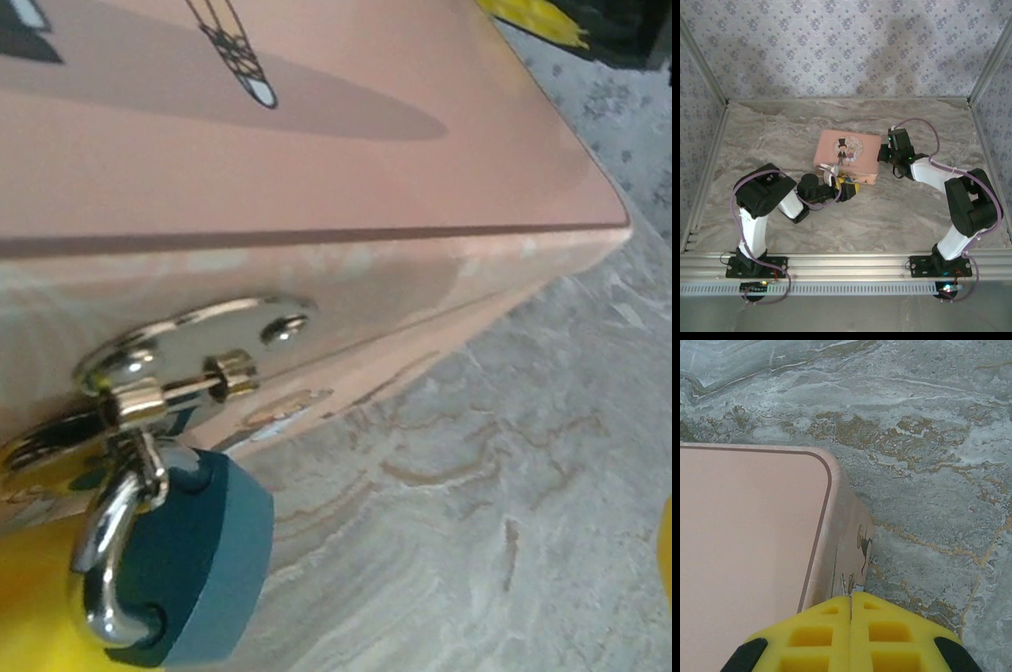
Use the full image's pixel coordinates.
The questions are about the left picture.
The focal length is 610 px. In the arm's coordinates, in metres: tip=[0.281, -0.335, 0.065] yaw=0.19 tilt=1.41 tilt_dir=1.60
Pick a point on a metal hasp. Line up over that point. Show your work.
Metal hasp: at (190, 354)
Where the gripper would land: (248, 620)
Error right in the image: about -0.044 m
Error up in the image: about -0.003 m
Image right, in the arm's axes = (cos(yaw), sin(yaw)) = (cos(0.19), sin(0.19)) = (0.982, 0.189)
Image up, in the arm's axes = (-sin(yaw), cos(yaw)) = (-0.189, 0.982)
Move = error right * image right + error up * image up = -0.044 * (0.982, 0.189) + (-0.003) * (-0.189, 0.982) = (-0.043, -0.011) m
Target = tip + move = (0.281, -0.335) + (-0.043, -0.011) = (0.238, -0.346) m
Distance to move = sqrt((-0.043)^2 + (-0.011)^2) = 0.044 m
Lined up to begin with (within 0.02 m)? 0.044 >= 0.02, so no
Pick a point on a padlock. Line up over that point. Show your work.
Padlock: at (190, 556)
Where the gripper would land: (248, 620)
Error right in the image: about -0.031 m
Error up in the image: about -0.013 m (as if seen from straight overhead; perspective puts the point's pixel above the landing spot)
Image right, in the arm's axes = (cos(yaw), sin(yaw)) = (cos(0.19), sin(0.19)) = (0.982, 0.189)
Image up, in the arm's axes = (-sin(yaw), cos(yaw)) = (-0.189, 0.982)
Move = error right * image right + error up * image up = -0.031 * (0.982, 0.189) + (-0.013) * (-0.189, 0.982) = (-0.028, -0.019) m
Target = tip + move = (0.281, -0.335) + (-0.028, -0.019) = (0.253, -0.354) m
Distance to move = sqrt((-0.028)^2 + (-0.019)^2) = 0.034 m
Lined up to begin with (within 0.02 m)? 0.034 >= 0.02, so no
